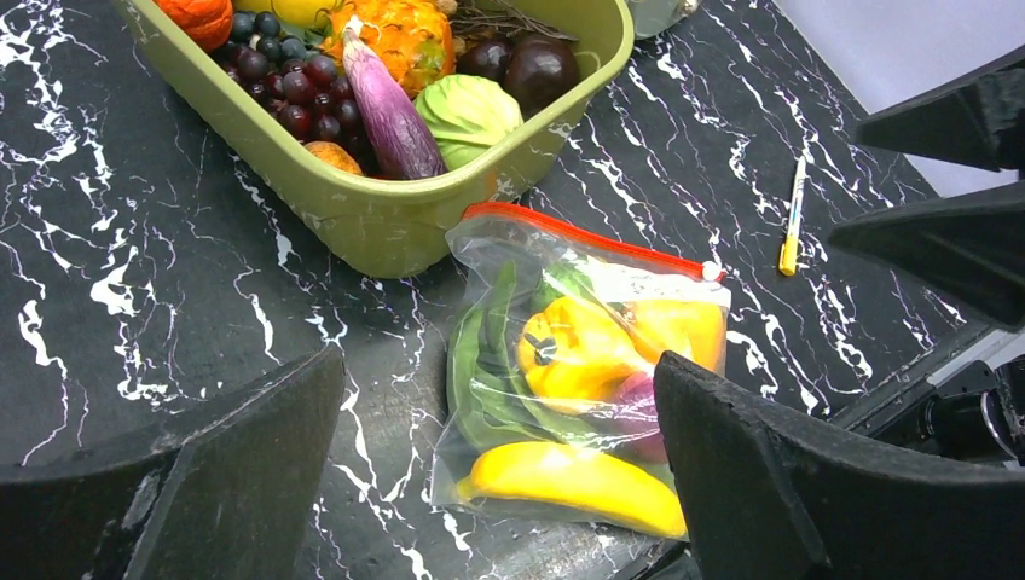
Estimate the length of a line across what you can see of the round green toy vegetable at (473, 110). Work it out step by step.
True span ≈ 6.4 cm
Edge pixels: (431, 133), (506, 93)
Span in the image = √((506 - 431)² + (133 - 93)²) = 85 px
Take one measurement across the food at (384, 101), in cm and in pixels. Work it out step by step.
True span ≈ 3.3 cm
Edge pixels: (362, 113), (404, 92)
Span in the image = √((404 - 362)² + (113 - 92)²) = 47 px
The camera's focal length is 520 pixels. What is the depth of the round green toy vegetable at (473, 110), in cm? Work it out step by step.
Depth = focal length · true span / span in the image = 520 · 6.4 / 85 = 39.2 cm
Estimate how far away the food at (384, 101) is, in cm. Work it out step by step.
Depth = focal length · true span / span in the image = 520 · 3.3 / 47 = 36.5 cm
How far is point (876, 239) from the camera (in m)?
0.233
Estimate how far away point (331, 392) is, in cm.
14.1
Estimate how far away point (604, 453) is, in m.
0.330
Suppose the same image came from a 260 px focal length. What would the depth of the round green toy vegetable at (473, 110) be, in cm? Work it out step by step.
Depth = focal length · true span / span in the image = 260 · 6.4 / 85 = 19.6 cm
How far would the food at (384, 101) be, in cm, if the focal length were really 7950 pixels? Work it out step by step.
Depth = focal length · true span / span in the image = 7950 · 3.3 / 47 = 558.2 cm
